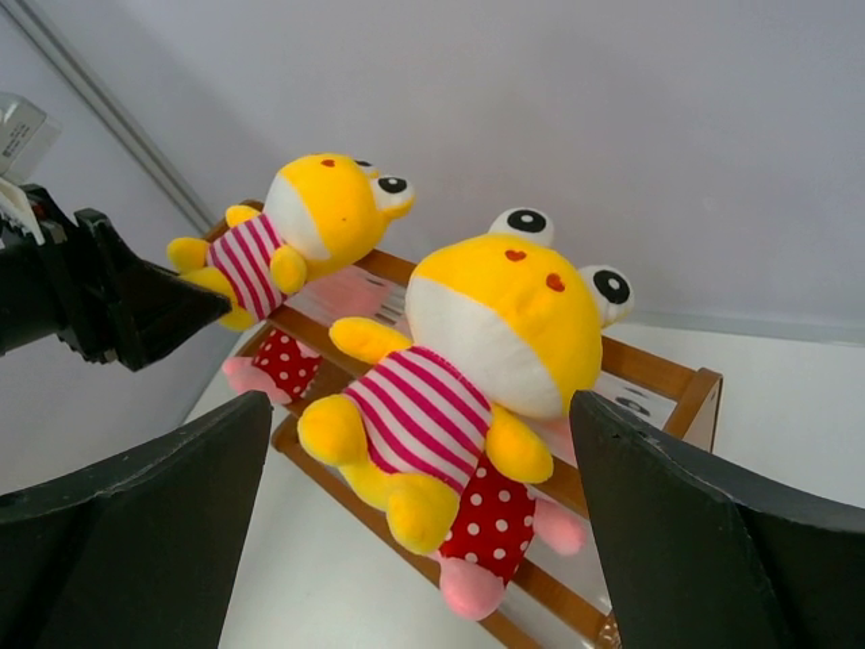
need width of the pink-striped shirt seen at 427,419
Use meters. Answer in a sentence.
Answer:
To fit around the pink-striped shirt seen at 427,419, the fingers should spread 0.079 m.
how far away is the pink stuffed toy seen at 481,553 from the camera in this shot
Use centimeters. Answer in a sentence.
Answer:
The estimated depth of the pink stuffed toy seen at 481,553 from the camera is 36.0 cm.
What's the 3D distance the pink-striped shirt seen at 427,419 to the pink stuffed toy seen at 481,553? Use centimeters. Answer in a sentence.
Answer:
The direct distance between the pink-striped shirt seen at 427,419 and the pink stuffed toy seen at 481,553 works out to 14.4 cm.
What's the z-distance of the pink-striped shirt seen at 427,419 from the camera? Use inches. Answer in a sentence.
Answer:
Looking through the camera, the pink-striped shirt seen at 427,419 is about 10.7 in away.
